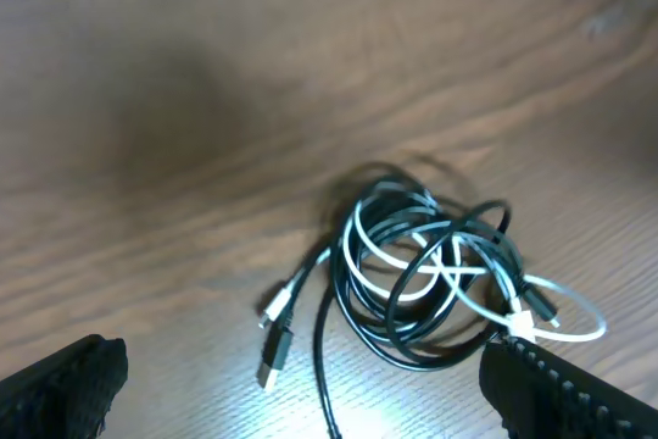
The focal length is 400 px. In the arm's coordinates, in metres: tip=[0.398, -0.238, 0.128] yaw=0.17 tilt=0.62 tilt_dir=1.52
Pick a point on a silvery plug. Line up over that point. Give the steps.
Silvery plug: at (277, 354)
Where the gripper would land: (269, 315)
Gap right in the picture ≈ 0.004 m
Gap up in the picture ≈ -0.020 m
Picture right, in the arm's axes = (cos(yaw), sin(yaw)) = (cos(0.17), sin(0.17)) = (0.986, 0.169)
Picture up, in the arm's axes = (-sin(yaw), cos(yaw)) = (-0.169, 0.986)
Move = gap right * picture right + gap up * picture up = 0.004 * (0.986, 0.169) + (-0.020) * (-0.169, 0.986) = (0.007, -0.019) m
Target = tip + move = (0.398, -0.238) + (0.007, -0.019) = (0.405, -0.257) m
Length of the move = sqrt(0.007^2 + (-0.019)^2) = 0.02025 m
Lined up before the move (within 0.02 m)? 0.02025 >= 0.02, so no
